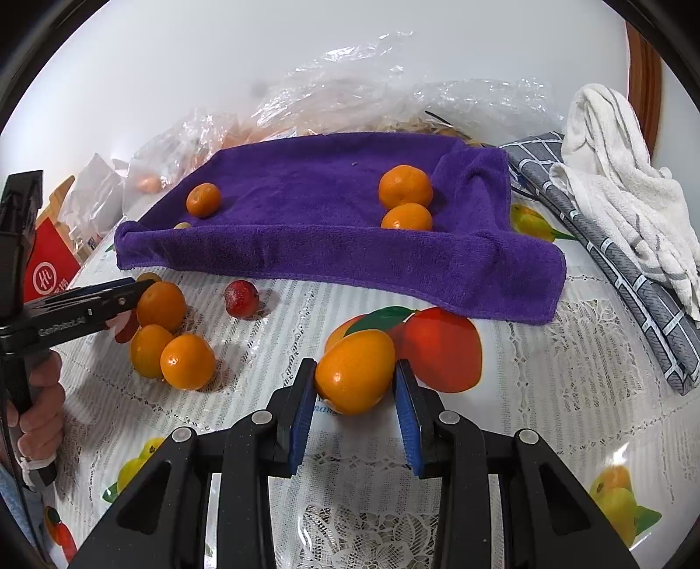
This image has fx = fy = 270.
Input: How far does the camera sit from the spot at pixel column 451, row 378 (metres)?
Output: 0.124
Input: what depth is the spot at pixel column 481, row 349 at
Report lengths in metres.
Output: 0.132
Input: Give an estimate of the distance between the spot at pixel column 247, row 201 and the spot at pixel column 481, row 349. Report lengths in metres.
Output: 0.259
